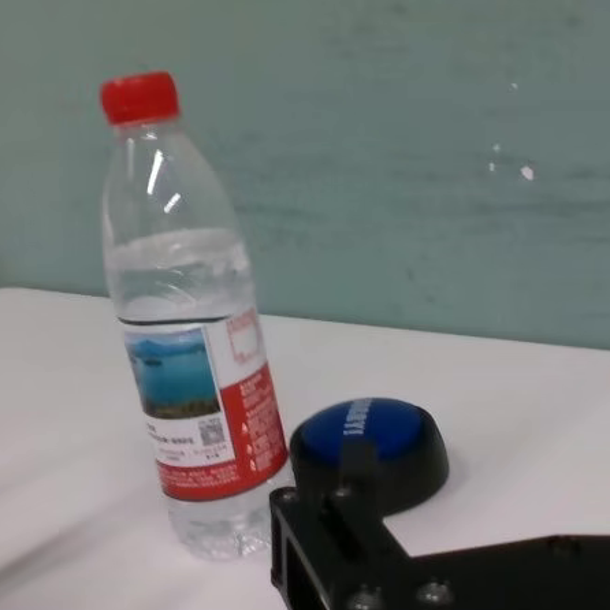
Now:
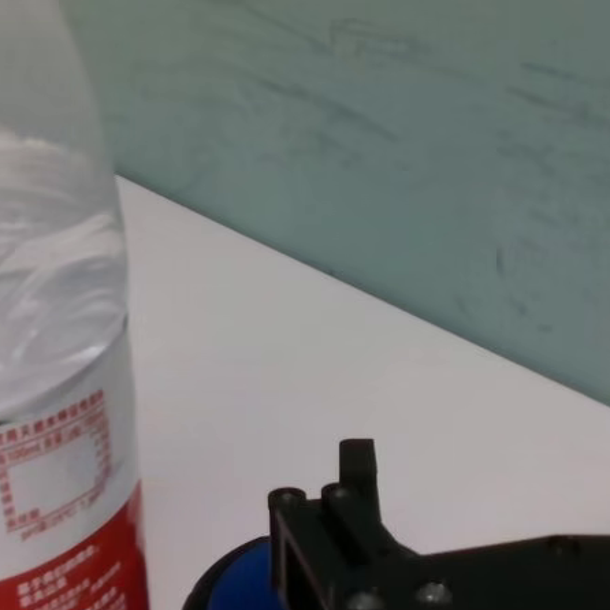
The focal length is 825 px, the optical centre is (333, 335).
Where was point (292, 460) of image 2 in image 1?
[316, 404]
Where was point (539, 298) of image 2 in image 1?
[437, 288]
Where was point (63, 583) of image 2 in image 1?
[254, 388]
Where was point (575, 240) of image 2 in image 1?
[446, 246]
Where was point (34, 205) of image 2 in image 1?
[224, 237]
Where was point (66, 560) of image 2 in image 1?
[253, 377]
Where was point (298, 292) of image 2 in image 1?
[287, 330]
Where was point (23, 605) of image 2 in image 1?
[242, 394]
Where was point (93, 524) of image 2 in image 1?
[259, 364]
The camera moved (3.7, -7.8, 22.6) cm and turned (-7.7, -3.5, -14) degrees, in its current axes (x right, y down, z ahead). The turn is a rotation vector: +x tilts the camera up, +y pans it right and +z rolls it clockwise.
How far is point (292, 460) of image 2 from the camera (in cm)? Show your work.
Same point in image 1: (316, 404)
Lens distortion: small
Corrected for the turn = (316, 404) rotated by (7.7, 3.5, 14) degrees = (363, 294)
Disparity in y = 294 - 460 = -166 px
Pixels from centre = 294 - 335 = -41 px
Depth = (focal length * move down - pixels from centre * move ahead) / disparity = (825 * (-7.8) - (-41) * 22.6) / (-166) = (-6435 - (-926.6)) / (-166) = -5508.4 / (-166) = 33.2 cm
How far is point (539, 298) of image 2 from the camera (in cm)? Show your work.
Same point in image 1: (437, 288)
Lens distortion: small
Corrected for the turn = (437, 288) rotated by (7.7, 3.5, 14) degrees = (512, 209)
Disparity in y = 209 - 298 = -89 px
Pixels from centre = 209 - 335 = -126 px
Depth = (focal length * move down - pixels from centre * move ahead) / disparity = (825 * (-7.8) - (-126) * 22.6) / (-89) = (-6435 - (-2847.6)) / (-89) = -3587.4 / (-89) = 40.3 cm
